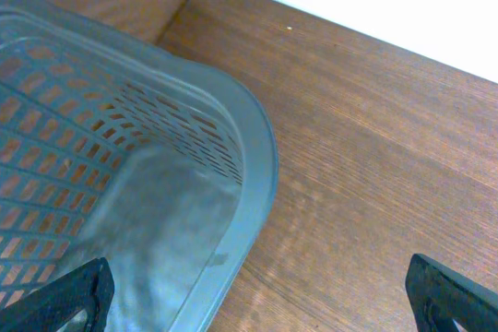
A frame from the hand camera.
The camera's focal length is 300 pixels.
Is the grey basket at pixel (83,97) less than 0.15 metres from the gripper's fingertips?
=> Nope.
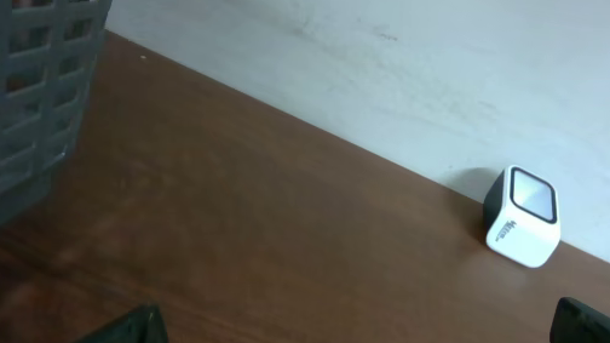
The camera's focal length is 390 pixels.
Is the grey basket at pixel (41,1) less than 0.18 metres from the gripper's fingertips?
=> Nope.
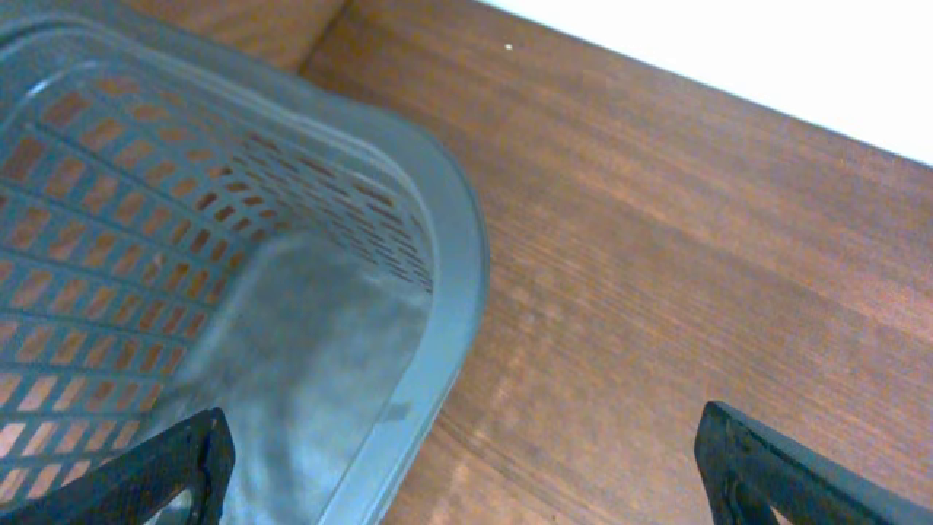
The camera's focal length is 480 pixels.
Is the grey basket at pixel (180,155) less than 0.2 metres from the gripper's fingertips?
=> Nope.
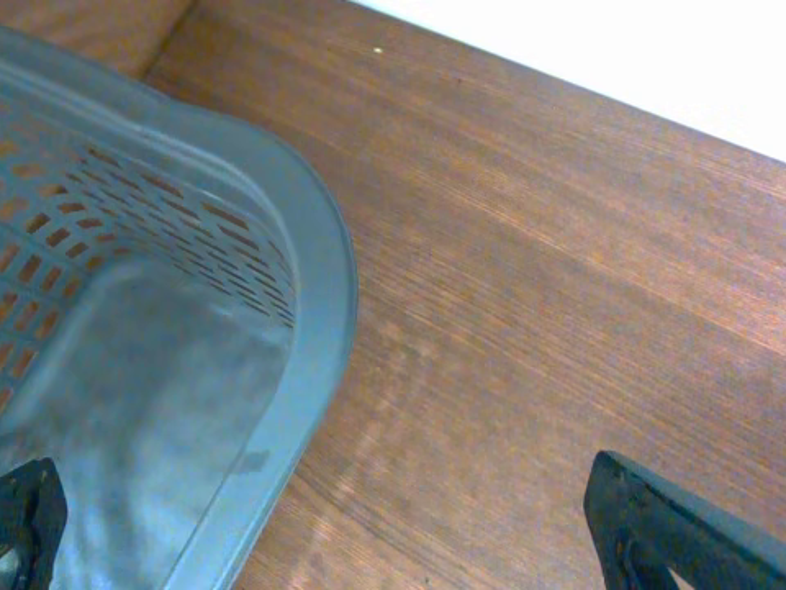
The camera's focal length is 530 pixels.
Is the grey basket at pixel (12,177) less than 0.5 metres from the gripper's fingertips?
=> Yep.
